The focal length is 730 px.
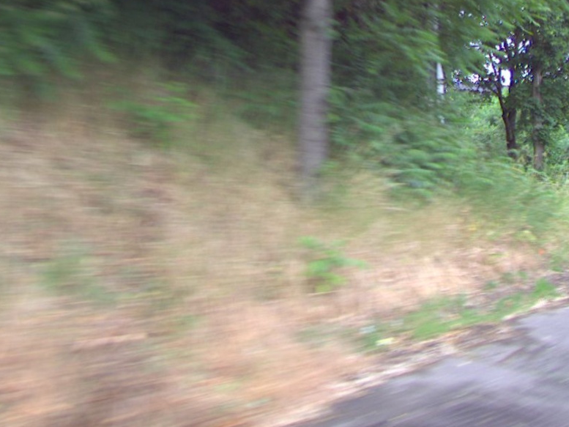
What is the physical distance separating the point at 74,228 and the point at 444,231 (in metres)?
4.44

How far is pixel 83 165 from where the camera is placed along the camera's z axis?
581cm

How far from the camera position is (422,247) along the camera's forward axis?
7813mm

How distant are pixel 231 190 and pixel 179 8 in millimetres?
2467

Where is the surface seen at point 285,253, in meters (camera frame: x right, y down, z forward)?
(0.00, 0.31, 5.88)

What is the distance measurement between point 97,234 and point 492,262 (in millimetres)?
5473

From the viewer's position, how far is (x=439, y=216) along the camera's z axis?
312 inches

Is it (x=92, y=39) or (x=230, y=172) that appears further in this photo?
(x=92, y=39)

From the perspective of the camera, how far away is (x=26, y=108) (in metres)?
6.27

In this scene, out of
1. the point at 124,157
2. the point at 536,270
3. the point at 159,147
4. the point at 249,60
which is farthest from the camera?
the point at 536,270

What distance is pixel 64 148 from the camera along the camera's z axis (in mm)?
5290

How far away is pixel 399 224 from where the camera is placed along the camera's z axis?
7158 millimetres

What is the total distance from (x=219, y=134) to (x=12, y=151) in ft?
6.67

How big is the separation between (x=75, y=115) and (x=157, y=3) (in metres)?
2.30

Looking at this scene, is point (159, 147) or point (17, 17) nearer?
point (17, 17)

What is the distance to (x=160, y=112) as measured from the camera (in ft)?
22.6

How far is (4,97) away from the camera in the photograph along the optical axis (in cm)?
598

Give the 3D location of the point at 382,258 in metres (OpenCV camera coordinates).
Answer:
(0.92, 0.40, 7.13)

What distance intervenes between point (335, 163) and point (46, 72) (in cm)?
325

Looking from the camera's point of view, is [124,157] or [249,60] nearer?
[124,157]

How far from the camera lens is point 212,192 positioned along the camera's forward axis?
6.55m

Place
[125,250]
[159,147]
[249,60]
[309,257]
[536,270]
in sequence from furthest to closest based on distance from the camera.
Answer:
1. [536,270]
2. [249,60]
3. [159,147]
4. [309,257]
5. [125,250]

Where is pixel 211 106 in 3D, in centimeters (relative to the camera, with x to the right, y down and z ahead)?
(-77, -107, 750)
